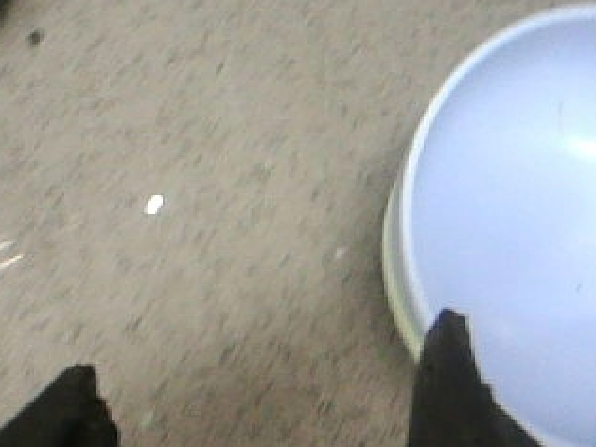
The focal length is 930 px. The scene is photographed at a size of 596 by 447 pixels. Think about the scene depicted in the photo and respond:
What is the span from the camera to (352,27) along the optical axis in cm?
37.5

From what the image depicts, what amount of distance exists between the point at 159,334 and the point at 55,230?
57mm

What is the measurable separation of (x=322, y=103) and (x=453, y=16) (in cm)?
6.6

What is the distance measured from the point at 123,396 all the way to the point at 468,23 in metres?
0.197

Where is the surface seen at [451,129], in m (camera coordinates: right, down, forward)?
(0.046, -0.028, 0.279)

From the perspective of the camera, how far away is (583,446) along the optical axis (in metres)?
0.259

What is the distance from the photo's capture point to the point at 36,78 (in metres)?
0.367

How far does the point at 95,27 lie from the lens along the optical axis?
37.5 cm

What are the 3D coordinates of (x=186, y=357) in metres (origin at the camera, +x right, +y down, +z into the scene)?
(-0.039, 0.047, 0.324)

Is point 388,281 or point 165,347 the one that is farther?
point 165,347

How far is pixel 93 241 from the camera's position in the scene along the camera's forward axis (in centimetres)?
34.0

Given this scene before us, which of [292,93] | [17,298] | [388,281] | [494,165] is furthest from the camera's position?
[292,93]

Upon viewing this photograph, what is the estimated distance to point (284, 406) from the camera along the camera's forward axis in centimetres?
31.8

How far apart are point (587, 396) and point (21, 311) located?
0.193 m

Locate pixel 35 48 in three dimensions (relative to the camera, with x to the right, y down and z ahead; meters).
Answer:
(-0.105, -0.070, 0.372)

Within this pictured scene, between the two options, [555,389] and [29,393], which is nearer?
[555,389]

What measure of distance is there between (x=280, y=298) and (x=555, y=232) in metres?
0.098

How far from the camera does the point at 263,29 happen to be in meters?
0.375

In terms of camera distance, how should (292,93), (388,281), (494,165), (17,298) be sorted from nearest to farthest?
1. (388,281)
2. (494,165)
3. (17,298)
4. (292,93)

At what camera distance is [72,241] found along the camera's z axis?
341 mm

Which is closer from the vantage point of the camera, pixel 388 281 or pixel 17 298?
pixel 388 281

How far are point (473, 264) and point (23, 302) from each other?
0.520ft

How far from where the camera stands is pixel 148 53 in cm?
37.1
